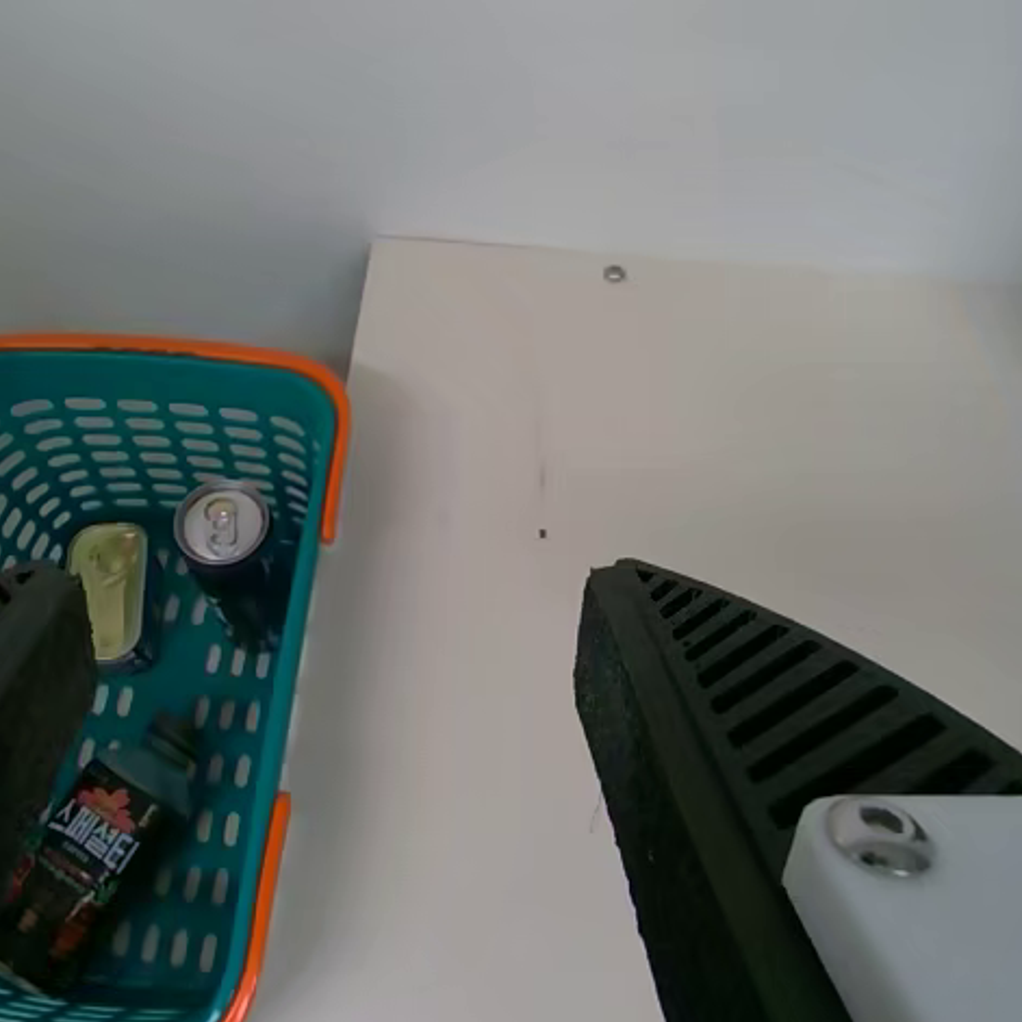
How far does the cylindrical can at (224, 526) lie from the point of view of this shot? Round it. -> 0.48 metres.
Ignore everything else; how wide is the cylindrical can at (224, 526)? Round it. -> 0.05 metres.
